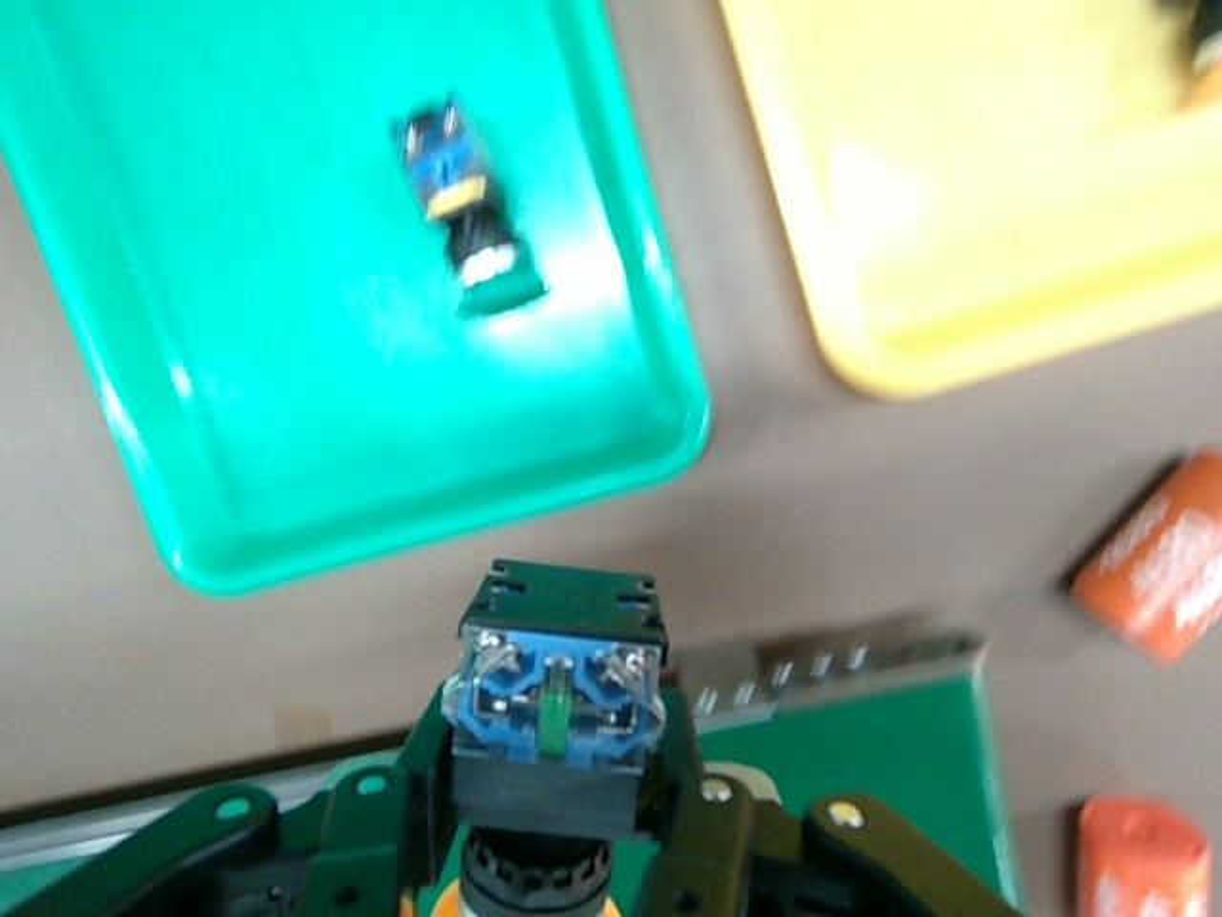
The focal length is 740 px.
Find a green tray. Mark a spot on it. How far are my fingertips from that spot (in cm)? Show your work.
Where the fingertips would meet: pixel (567, 731), depth: about 16.4 cm
Green tray: pixel (316, 411), depth: about 33.6 cm
Forward = object depth - fingertip depth = 33.6 - 16.4 = 17.2 cm
Right of the fingertips: about -12.6 cm
Down from the fingertips: about -8.3 cm
Straight-line distance = sqrt(forward^2 + right^2 + down^2) = sqrt(17.2^2 + (-12.6)^2 + (-8.3)^2) = 22.9 cm
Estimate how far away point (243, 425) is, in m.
0.34
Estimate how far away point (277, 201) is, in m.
0.32
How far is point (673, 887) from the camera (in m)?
0.09
